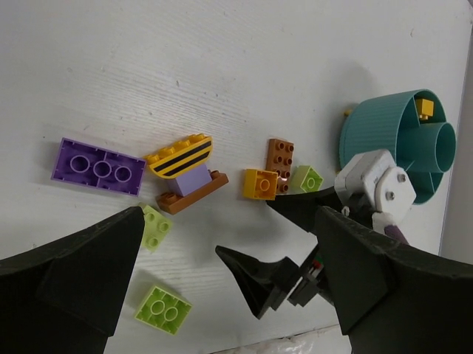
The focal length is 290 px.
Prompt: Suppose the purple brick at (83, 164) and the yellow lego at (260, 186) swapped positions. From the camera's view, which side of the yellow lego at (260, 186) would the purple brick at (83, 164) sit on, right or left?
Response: Right

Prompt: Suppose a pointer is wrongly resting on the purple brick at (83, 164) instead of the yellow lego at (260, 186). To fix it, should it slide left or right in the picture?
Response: Right

